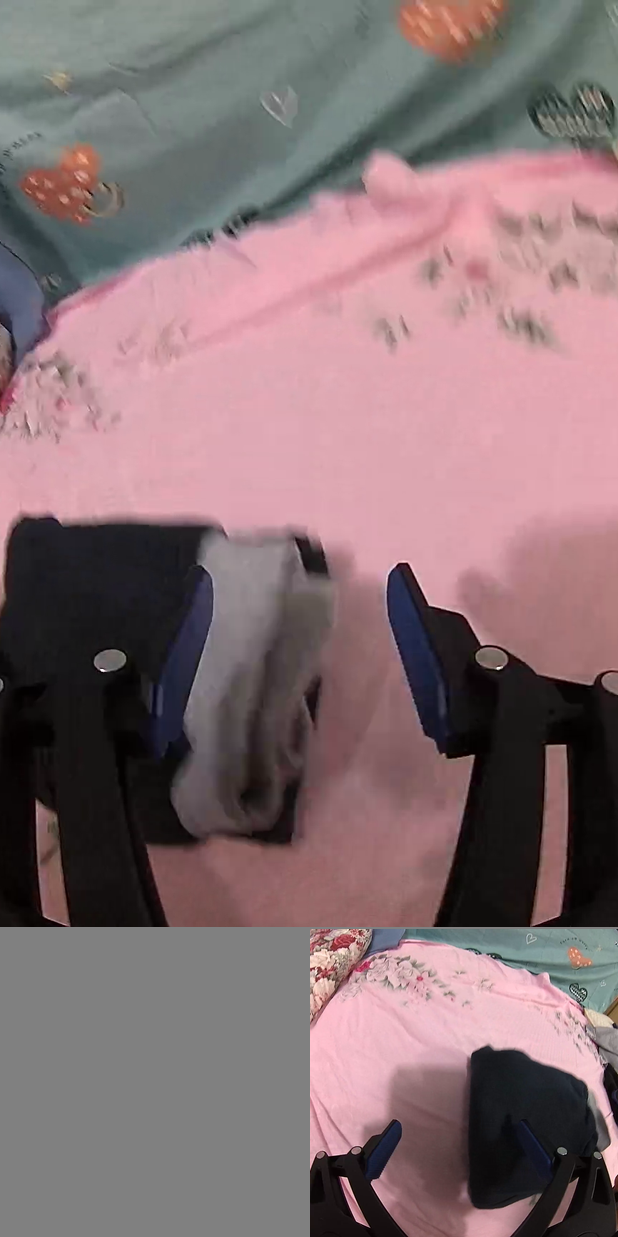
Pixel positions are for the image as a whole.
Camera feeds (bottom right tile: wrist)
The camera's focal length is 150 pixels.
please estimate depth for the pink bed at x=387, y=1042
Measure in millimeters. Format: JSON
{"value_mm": 181}
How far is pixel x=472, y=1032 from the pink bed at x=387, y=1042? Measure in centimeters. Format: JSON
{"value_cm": 13.3}
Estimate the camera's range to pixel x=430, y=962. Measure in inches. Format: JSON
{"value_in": 10.6}
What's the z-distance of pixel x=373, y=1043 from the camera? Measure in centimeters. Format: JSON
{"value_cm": 17.5}
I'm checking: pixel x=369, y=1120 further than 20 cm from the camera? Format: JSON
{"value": false}
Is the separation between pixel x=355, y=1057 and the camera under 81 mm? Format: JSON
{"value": false}
